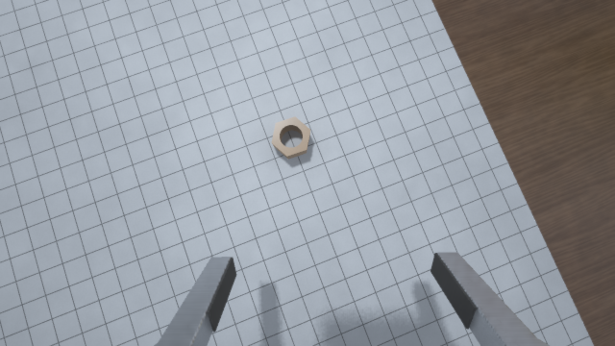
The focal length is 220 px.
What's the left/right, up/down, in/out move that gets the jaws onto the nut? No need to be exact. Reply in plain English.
I'd say 3 cm to the left, 5 cm up and 8 cm forward.

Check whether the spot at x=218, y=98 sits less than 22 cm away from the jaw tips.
Yes

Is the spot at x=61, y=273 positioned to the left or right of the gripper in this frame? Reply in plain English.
Should be left.

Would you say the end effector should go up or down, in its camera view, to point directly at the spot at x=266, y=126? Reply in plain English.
Up, as the camera sees it.

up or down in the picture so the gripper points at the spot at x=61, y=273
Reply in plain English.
Looks like down.

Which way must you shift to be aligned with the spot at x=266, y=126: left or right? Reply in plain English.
I'm going with left.

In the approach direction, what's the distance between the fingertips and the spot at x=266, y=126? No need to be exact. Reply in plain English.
9 cm more.

